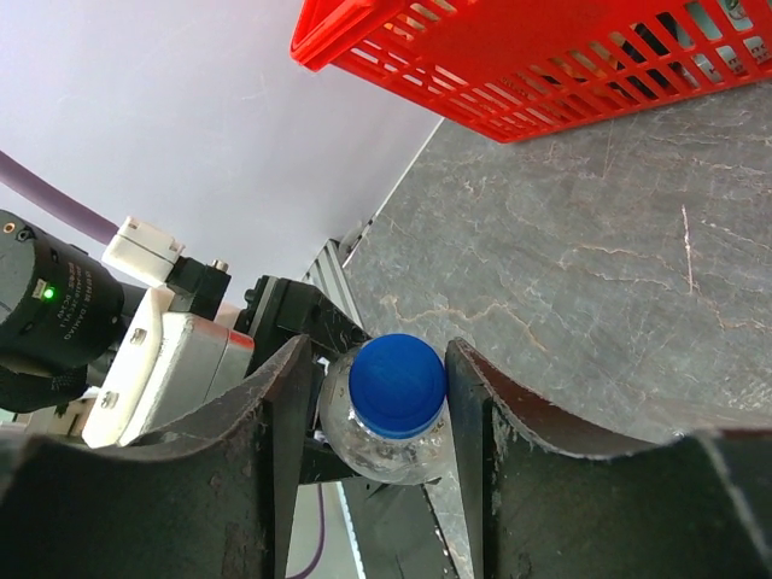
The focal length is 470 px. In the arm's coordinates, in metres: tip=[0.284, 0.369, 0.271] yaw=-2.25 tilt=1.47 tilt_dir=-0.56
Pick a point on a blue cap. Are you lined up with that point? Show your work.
Blue cap: pixel (398, 380)
Going straight down, the gripper lands at: (377, 347)
Error right in the picture ~ 0.006 m
Error up in the picture ~ -0.012 m
Picture right, in the arm's axes = (cos(yaw), sin(yaw)) = (cos(-2.25), sin(-2.25)) = (-0.628, -0.778)
Picture up, in the arm's axes = (-sin(yaw), cos(yaw)) = (0.778, -0.628)
Move = error right * picture right + error up * picture up = 0.006 * (-0.628, -0.778) + (-0.012) * (0.778, -0.628) = (-0.013, 0.003) m
Target = tip + move = (0.284, 0.369) + (-0.013, 0.003) = (0.271, 0.372) m
Length of the move = sqrt((-0.013)**2 + 0.003**2) = 0.013 m
Lined up (within 0.02 m)? 0.013 < 0.02, so yes
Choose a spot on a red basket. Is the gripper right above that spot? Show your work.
Red basket: pixel (515, 69)
Going straight down, the gripper lands at: (377, 347)
Error right in the picture ~ 0.002 m
Error up in the picture ~ 0.264 m
Picture right, in the arm's axes = (cos(yaw), sin(yaw)) = (cos(-2.25), sin(-2.25)) = (-0.628, -0.778)
Picture up, in the arm's axes = (-sin(yaw), cos(yaw)) = (0.778, -0.628)
Move = error right * picture right + error up * picture up = 0.002 * (-0.628, -0.778) + 0.264 * (0.778, -0.628) = (0.204, -0.167) m
Target = tip + move = (0.284, 0.369) + (0.204, -0.167) = (0.488, 0.202) m
Length of the move = sqrt(0.204**2 + (-0.167)**2) = 0.264 m
Lined up (within 0.02 m)? 0.264 >= 0.02, so no
